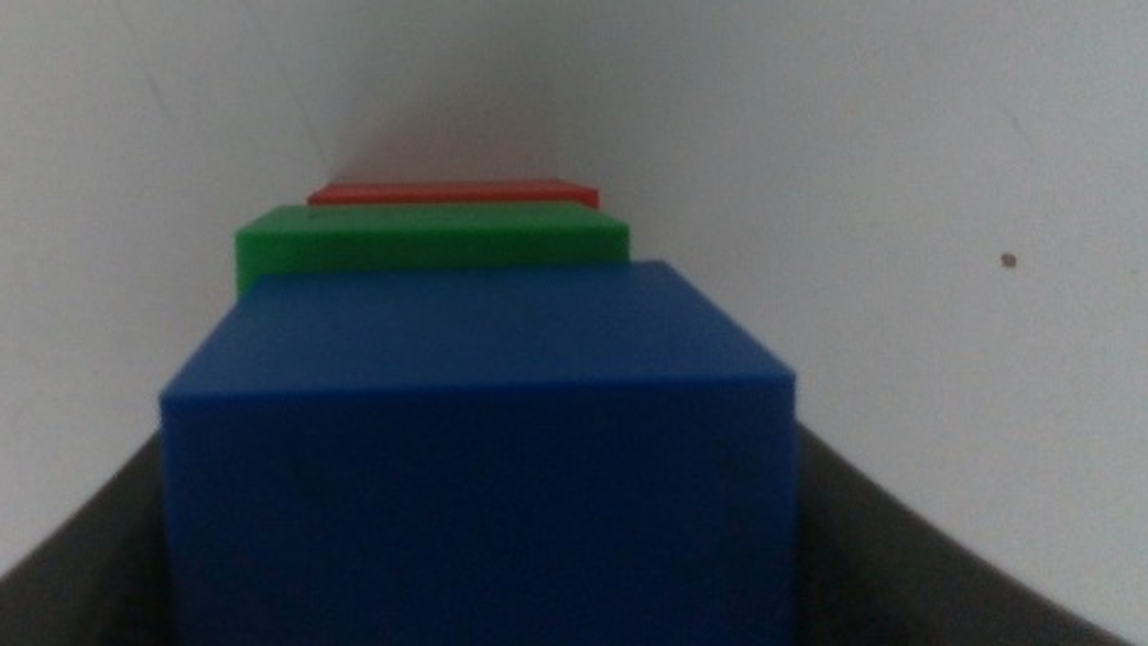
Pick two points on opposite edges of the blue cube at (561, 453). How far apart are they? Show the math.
Actual span ≈ 5.4 cm
Opposite edges: (165, 453), (794, 453)
Apparent span = 794 - 165 = 629 px
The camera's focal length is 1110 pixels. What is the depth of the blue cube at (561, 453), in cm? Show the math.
Distance = focal length · actual span / apparent span = 1110 · 5.4 / 629 = 9.5 cm
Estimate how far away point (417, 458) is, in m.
0.091
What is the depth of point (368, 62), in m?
0.233
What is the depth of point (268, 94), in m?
0.233
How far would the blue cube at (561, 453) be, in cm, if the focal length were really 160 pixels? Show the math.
Distance = focal length · actual span / apparent span = 160 · 5.4 / 629 = 1.4 cm
